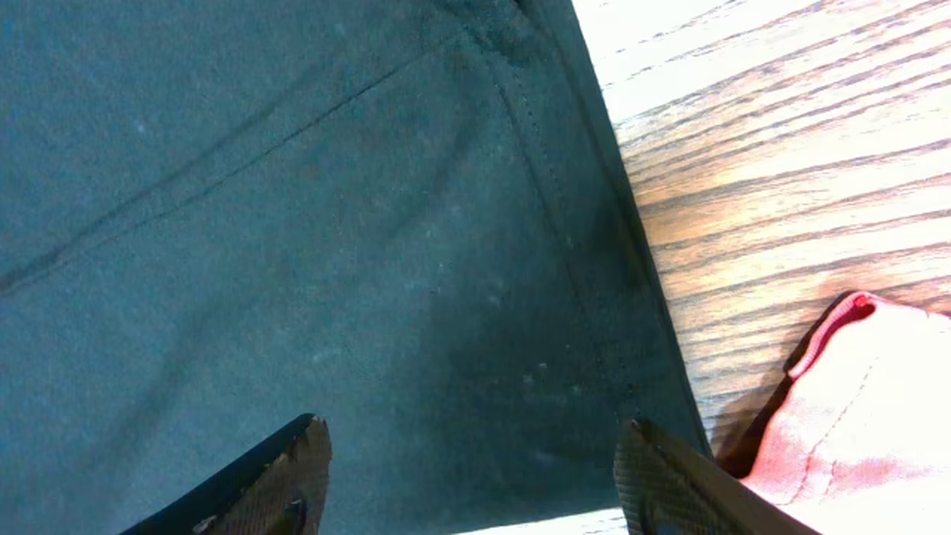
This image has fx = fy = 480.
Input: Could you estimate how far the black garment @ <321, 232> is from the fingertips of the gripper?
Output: Around 89 mm to the black garment @ <321, 232>.
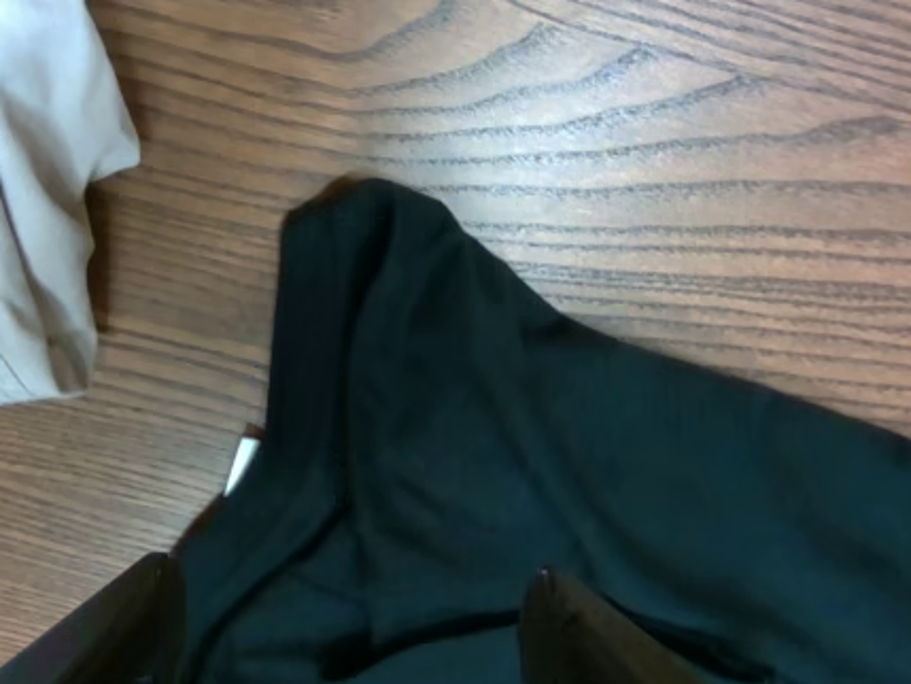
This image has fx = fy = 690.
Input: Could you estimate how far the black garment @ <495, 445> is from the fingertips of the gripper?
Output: Around 156 mm to the black garment @ <495, 445>.
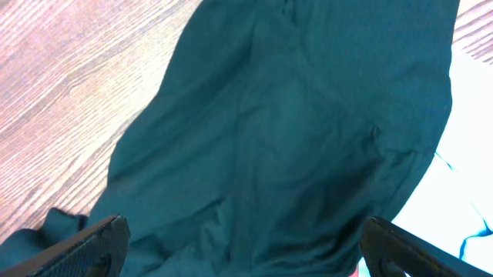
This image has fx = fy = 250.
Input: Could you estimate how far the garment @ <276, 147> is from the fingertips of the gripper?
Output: Around 186 mm to the garment @ <276, 147>.
